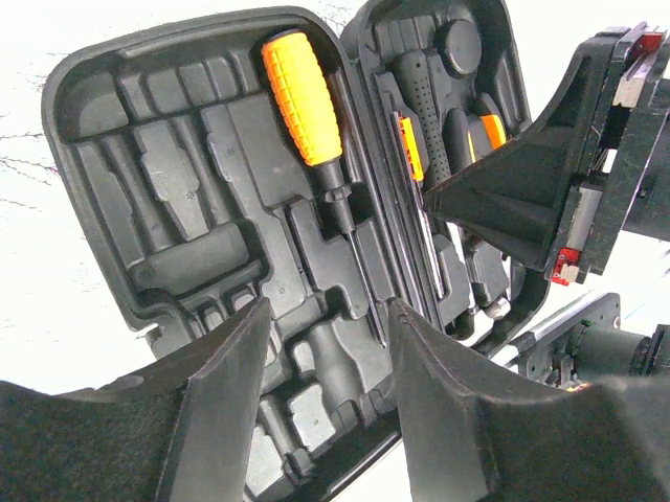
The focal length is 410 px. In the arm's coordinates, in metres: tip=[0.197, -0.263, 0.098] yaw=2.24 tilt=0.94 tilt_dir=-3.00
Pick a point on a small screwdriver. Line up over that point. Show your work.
Small screwdriver: pixel (300, 93)
Going straight down, the gripper lands at: (252, 282)
Error right in the picture ≈ 0.022 m
Error up in the picture ≈ 0.092 m
Picture right, in the arm's axes = (cos(yaw), sin(yaw)) = (cos(2.24), sin(2.24)) = (-0.620, 0.784)
Picture up, in the arm's axes = (-sin(yaw), cos(yaw)) = (-0.784, -0.620)
Move = error right × picture right + error up × picture up = 0.022 × (-0.620, 0.784) + 0.092 × (-0.784, -0.620) = (-0.086, -0.040) m
Goal = tip + move = (0.197, -0.263) + (-0.086, -0.040) = (0.111, -0.303) m
Length of the move = √((-0.086)² + (-0.040)²) = 0.095 m
Lined up to begin with (within 0.02 m)? 0.095 ≥ 0.02, so no
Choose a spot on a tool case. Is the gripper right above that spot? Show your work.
Tool case: pixel (196, 199)
Going straight down, the gripper lands at: (252, 282)
Error right in the picture ≈ -0.028 m
Error up in the picture ≈ 0.040 m
Picture right, in the arm's axes = (cos(yaw), sin(yaw)) = (cos(2.24), sin(2.24)) = (-0.620, 0.784)
Picture up, in the arm's axes = (-sin(yaw), cos(yaw)) = (-0.784, -0.620)
Move = error right × picture right + error up × picture up = -0.028 × (-0.620, 0.784) + 0.040 × (-0.784, -0.620) = (-0.014, -0.047) m
Goal = tip + move = (0.197, -0.263) + (-0.014, -0.047) = (0.183, -0.310) m
Length of the move = √((-0.014)² + (-0.047)²) = 0.049 m
Lined up (within 0.02 m)? 0.049 ≥ 0.02, so no
